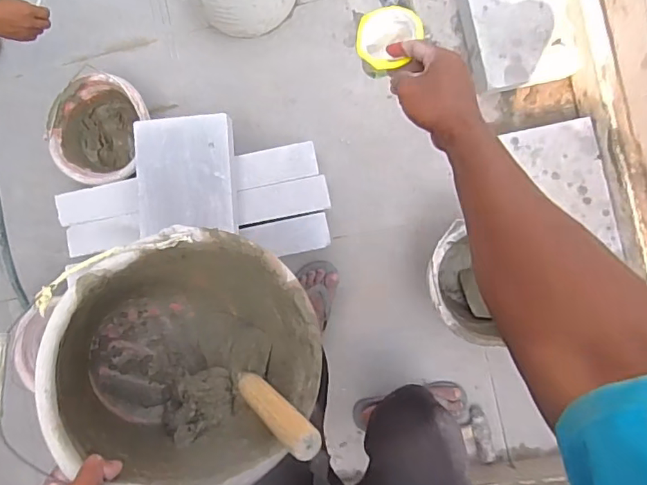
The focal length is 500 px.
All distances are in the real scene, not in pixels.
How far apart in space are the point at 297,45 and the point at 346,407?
90.9 centimetres

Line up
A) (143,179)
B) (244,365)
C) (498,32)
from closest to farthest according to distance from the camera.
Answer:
(244,365) → (143,179) → (498,32)

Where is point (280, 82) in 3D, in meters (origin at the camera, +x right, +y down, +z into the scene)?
(-0.115, -0.413, 1.248)

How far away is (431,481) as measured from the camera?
0.712 meters

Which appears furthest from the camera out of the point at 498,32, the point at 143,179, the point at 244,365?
the point at 498,32

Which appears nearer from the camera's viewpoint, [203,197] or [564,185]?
[203,197]

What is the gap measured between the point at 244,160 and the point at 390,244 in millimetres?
403

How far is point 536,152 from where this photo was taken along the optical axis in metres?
1.181

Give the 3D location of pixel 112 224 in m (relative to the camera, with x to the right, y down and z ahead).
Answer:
(-0.451, -0.037, 0.996)

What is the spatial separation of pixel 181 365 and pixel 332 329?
2.139 ft

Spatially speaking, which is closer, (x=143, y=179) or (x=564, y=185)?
(x=143, y=179)

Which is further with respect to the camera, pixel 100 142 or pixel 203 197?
pixel 100 142

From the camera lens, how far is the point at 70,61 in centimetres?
116.3

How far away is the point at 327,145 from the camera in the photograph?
1253 millimetres

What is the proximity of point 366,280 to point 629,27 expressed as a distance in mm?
731

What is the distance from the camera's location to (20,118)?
118.2cm

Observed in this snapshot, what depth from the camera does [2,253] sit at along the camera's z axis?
3.948 feet

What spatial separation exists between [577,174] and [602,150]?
0.067 metres

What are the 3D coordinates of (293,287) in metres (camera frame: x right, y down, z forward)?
(-0.038, 0.050, 0.573)

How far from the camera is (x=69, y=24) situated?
1.164 metres

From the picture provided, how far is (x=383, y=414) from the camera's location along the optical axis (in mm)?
1080

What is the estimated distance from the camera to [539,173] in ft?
3.905

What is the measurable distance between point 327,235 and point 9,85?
937 mm
